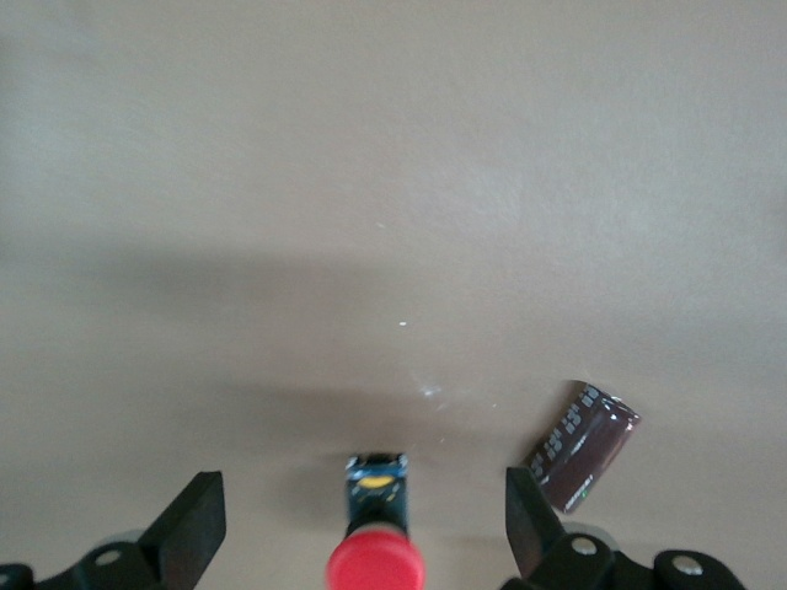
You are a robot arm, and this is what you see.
- Tell me how to nudge the arm so it's aiming right at the round red-capped push-button. [millimetres]
- 1mm right / 39mm down.
- what is distance of the round red-capped push-button to the camera
[millimetres]
- 182mm.
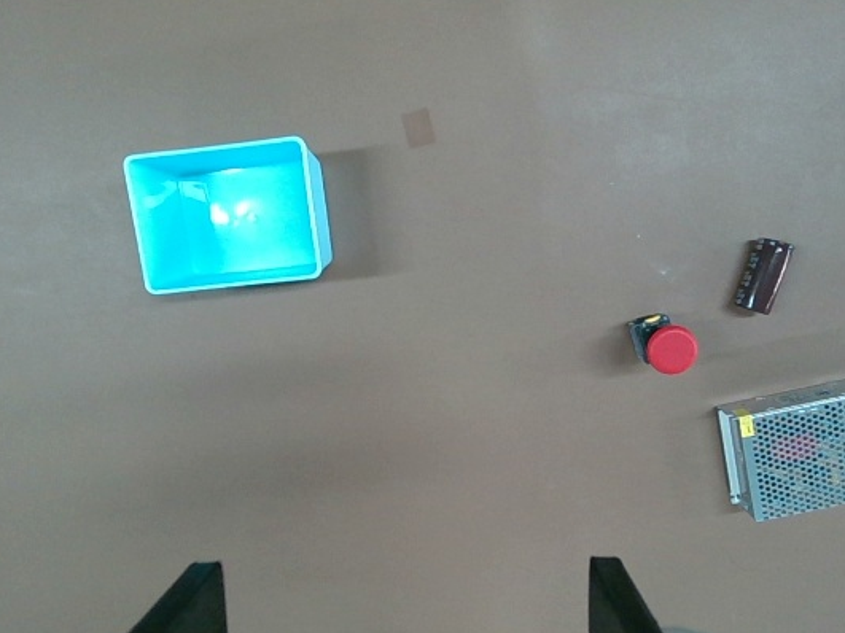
- Tell me how to nudge the arm so it's aiming right at the red button. [millimetres]
- 183mm right / 27mm up.
- what is distance of the red button to the camera
[millimetres]
- 476mm.
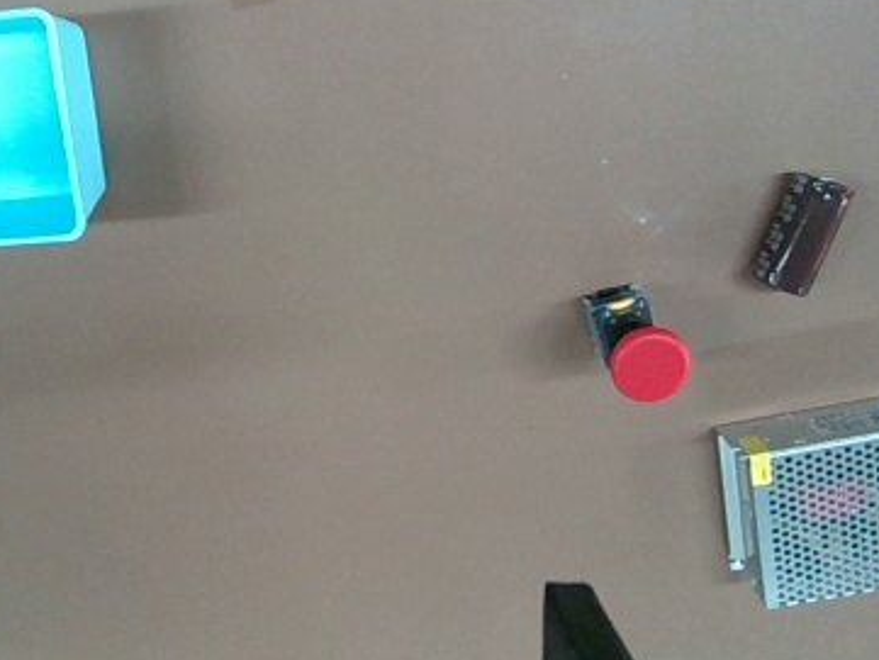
- what is distance of the red button to the camera
[millimetres]
- 453mm.
